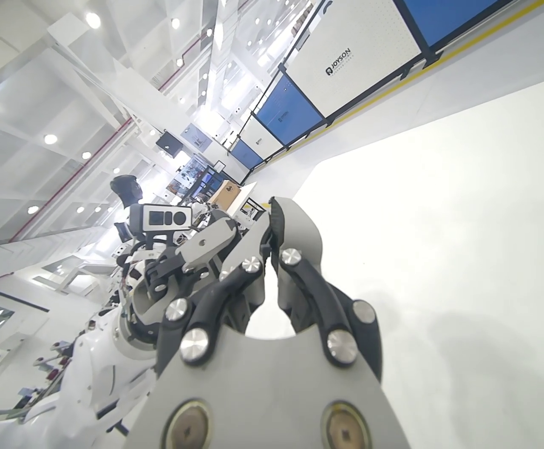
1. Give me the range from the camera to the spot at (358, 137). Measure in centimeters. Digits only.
201.6
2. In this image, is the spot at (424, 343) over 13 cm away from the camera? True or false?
true
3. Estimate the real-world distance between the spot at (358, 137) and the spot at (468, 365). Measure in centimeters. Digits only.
218.8
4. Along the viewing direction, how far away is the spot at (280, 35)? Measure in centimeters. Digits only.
501.7
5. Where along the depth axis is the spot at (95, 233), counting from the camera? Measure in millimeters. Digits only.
4977
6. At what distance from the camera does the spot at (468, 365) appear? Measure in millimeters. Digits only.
159
